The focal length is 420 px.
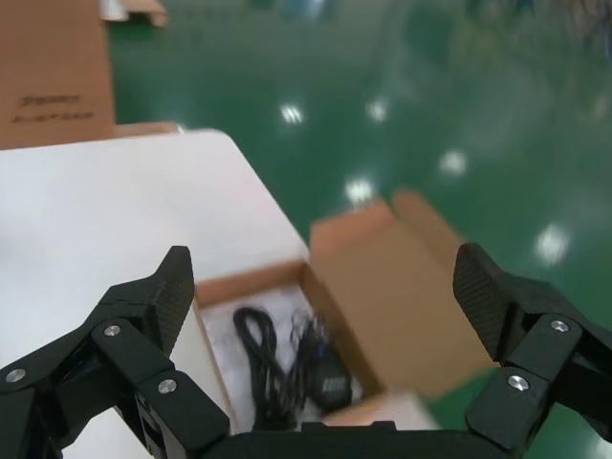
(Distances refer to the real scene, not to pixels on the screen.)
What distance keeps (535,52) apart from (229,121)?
7.905 ft

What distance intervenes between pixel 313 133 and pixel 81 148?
1.525m

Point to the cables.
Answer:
(275, 363)

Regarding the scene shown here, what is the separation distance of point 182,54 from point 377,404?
2757mm

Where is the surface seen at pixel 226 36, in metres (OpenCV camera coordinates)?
(-0.566, -1.361, 2.946)

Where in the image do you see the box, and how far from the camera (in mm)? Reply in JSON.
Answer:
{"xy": [391, 277], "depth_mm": 579}

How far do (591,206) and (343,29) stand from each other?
2.172 metres

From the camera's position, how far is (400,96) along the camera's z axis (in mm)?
2548

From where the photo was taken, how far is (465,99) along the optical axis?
100.22 inches

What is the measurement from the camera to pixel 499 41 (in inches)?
126.85

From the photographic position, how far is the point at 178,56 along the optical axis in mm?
2689

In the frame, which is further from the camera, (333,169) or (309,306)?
(333,169)

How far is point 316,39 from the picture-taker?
3.031m

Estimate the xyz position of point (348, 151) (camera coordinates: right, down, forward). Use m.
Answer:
(0.215, -0.395, 2.130)

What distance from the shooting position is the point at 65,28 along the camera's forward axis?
49.06 inches

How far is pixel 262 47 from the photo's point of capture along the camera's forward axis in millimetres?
2866

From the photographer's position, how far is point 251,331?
0.566 m

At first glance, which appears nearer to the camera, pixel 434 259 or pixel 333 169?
pixel 434 259

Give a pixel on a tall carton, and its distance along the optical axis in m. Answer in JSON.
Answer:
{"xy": [37, 67], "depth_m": 1.281}

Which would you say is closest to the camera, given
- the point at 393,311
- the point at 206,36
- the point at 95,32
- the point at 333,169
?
the point at 393,311
